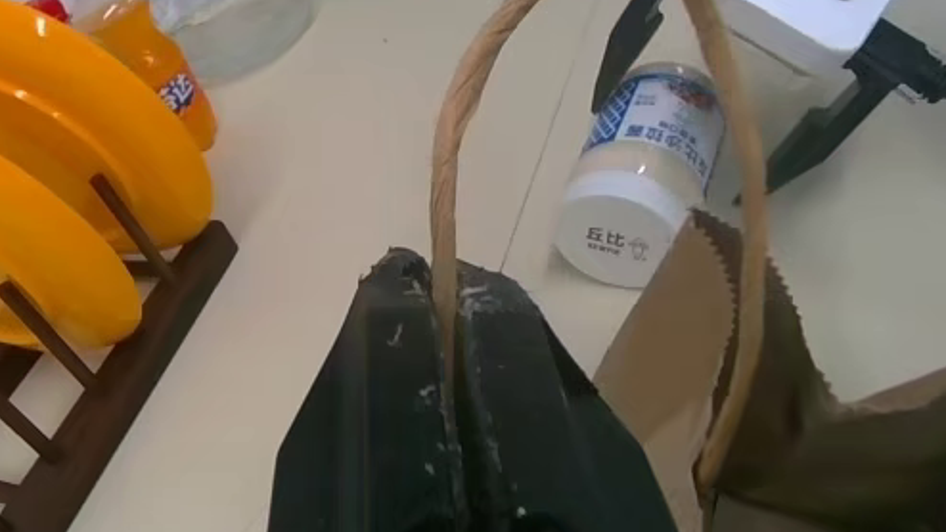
Prompt: To grasp the whitish plastic jar located at (642, 173), what opening width is needed?
Response: Probably around 5.2 centimeters.

Prompt: Compute the real length of the whitish plastic jar located at (642, 173).
Response: That's around 10.2 centimeters.

